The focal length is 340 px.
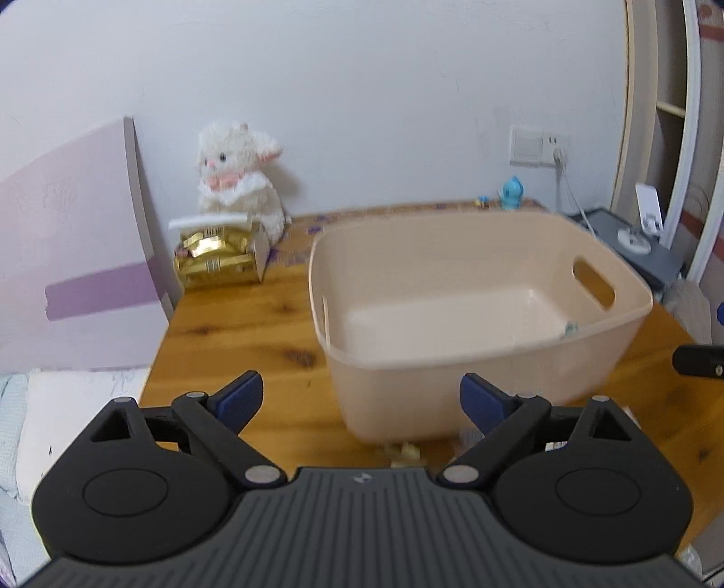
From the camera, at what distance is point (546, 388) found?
0.767 feet

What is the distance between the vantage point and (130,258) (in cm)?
55.7

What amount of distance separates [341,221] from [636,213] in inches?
35.75

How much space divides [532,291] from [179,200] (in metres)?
0.67

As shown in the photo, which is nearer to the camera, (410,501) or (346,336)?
(410,501)

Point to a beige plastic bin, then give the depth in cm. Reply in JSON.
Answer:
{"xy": [480, 362], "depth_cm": 19.1}

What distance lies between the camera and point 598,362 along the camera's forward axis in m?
0.23

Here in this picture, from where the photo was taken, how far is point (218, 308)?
44.2cm

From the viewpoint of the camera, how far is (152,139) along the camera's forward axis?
1.726 feet

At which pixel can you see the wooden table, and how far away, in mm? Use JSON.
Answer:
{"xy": [245, 326], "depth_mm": 408}

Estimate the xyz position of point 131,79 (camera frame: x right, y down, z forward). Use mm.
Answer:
(-455, -427, 440)

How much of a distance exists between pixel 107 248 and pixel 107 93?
0.33 metres

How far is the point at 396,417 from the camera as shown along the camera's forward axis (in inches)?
9.01

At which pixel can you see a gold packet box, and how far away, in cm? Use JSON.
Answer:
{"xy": [217, 260], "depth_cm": 46.1}

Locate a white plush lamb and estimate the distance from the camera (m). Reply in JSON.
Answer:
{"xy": [238, 181], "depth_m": 0.508}

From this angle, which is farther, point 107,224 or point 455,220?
point 107,224

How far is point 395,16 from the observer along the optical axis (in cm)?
46.9

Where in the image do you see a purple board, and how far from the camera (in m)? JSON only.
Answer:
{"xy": [82, 253], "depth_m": 0.530}

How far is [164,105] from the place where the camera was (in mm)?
494

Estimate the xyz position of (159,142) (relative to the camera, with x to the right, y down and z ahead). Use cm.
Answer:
(-40.5, -30.8, 53.4)

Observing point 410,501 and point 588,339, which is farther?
point 588,339

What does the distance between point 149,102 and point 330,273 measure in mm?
537
